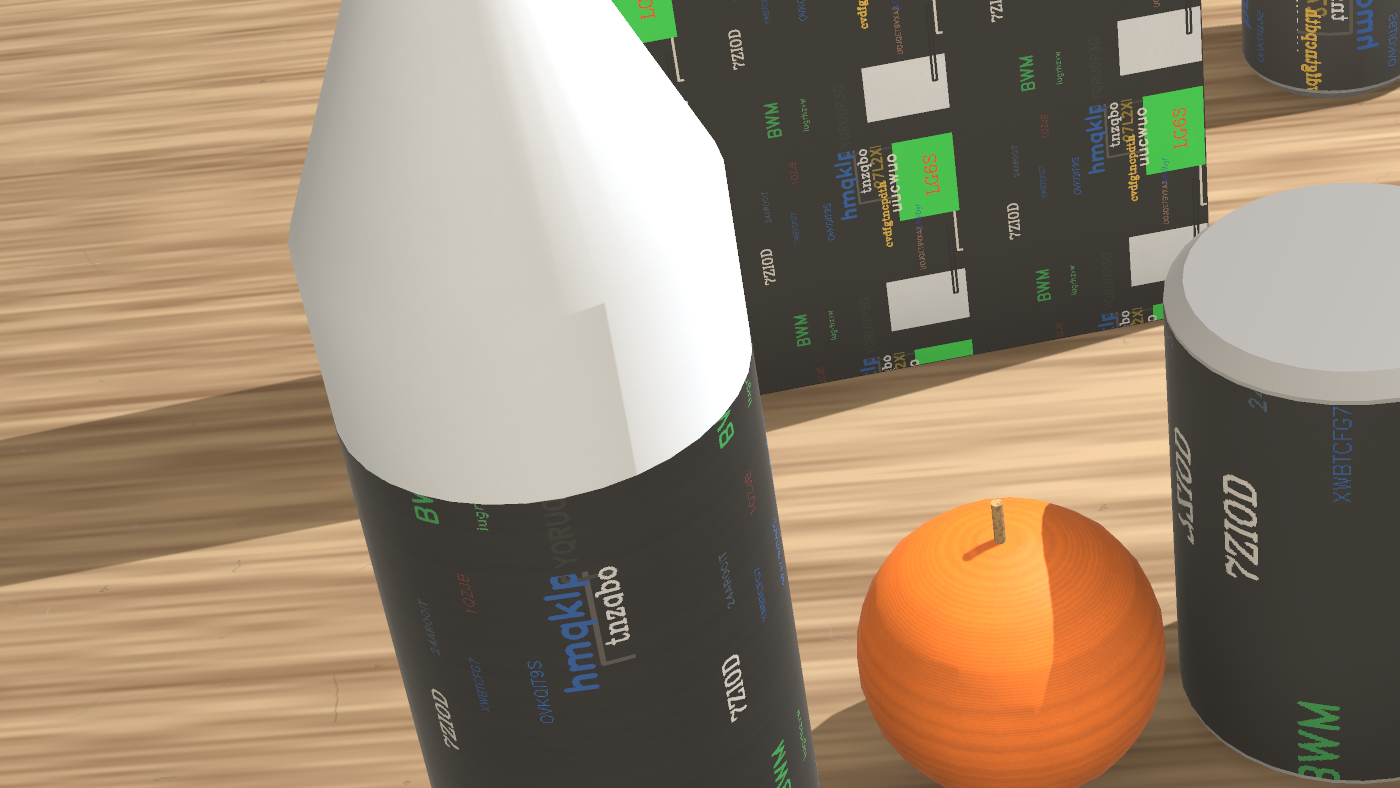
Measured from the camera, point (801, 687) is 547 mm away.
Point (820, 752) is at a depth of 634 mm.
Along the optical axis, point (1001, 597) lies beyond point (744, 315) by 84 mm.
